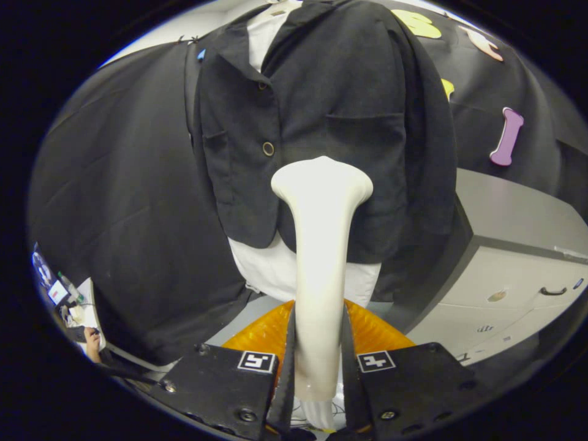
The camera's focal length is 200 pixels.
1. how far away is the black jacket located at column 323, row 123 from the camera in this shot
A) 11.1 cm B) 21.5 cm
B
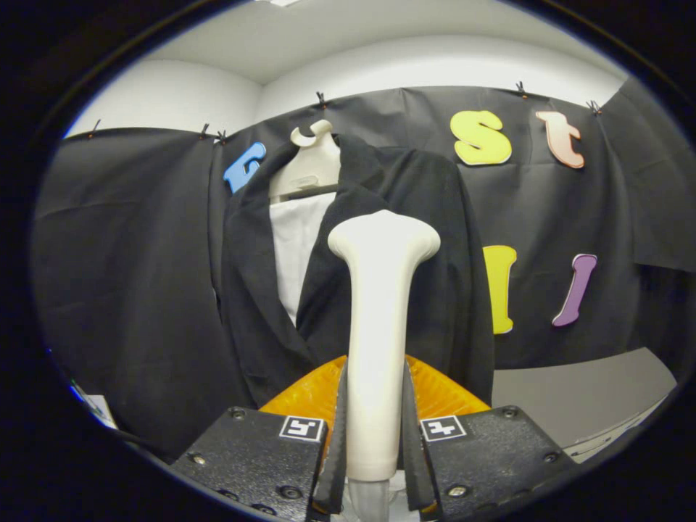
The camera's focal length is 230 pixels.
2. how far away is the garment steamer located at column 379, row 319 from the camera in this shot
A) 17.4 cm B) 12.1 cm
B
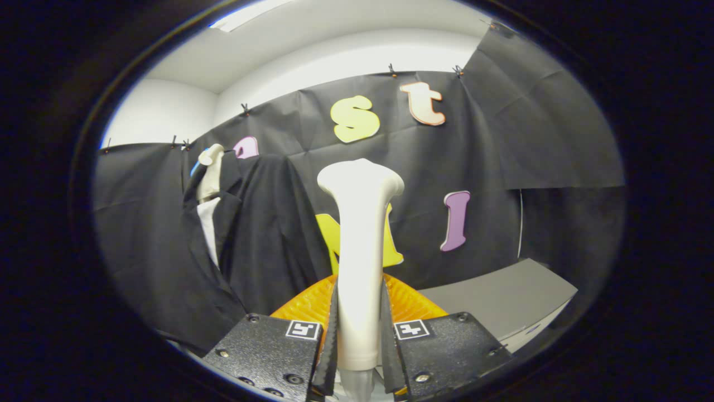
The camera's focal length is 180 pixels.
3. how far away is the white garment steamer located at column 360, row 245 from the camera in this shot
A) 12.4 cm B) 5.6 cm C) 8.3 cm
A
